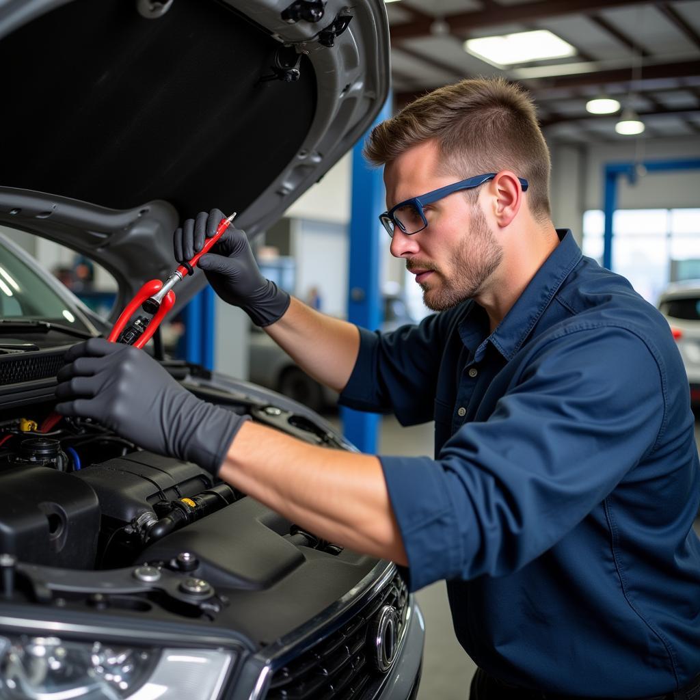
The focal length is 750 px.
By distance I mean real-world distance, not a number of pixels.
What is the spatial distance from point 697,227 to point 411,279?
5904mm

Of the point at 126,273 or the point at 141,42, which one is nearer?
the point at 141,42

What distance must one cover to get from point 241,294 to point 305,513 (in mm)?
819

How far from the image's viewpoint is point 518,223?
1.40m

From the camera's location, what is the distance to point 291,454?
3.35 ft

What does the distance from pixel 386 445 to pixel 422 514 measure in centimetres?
506

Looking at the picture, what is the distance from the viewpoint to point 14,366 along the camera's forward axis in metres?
1.55

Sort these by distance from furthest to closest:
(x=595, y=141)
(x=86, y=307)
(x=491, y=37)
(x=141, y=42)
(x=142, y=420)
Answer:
(x=595, y=141), (x=491, y=37), (x=86, y=307), (x=141, y=42), (x=142, y=420)

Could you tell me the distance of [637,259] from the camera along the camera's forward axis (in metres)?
16.2

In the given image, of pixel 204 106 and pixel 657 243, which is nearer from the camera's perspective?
pixel 204 106

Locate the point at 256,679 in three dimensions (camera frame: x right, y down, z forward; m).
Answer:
(-0.12, 0.43, 0.97)

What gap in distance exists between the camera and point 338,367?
6.14ft

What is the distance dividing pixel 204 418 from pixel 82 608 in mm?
289

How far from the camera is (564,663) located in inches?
48.8

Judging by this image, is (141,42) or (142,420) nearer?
(142,420)

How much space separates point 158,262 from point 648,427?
140 centimetres

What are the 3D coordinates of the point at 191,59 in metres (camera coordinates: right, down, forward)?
(-0.30, -0.55, 1.42)

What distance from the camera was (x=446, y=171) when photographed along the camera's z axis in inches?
53.8

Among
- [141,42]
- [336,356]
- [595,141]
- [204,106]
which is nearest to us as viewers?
[141,42]

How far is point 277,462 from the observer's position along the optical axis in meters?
1.01

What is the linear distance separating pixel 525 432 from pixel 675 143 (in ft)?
52.0

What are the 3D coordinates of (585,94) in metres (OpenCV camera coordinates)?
(3.51, -3.81, 11.12)

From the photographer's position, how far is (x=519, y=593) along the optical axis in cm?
127
